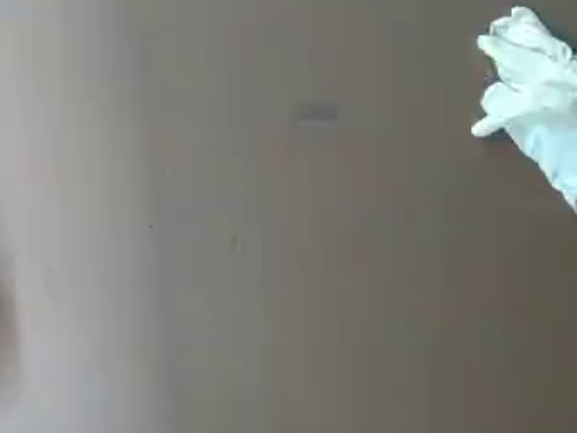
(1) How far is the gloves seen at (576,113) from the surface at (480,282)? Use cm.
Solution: 18.1 cm
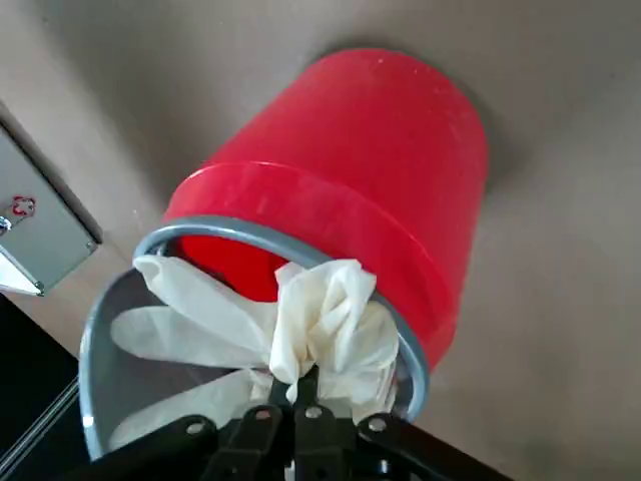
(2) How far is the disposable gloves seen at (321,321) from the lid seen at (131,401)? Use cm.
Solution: 10.0 cm
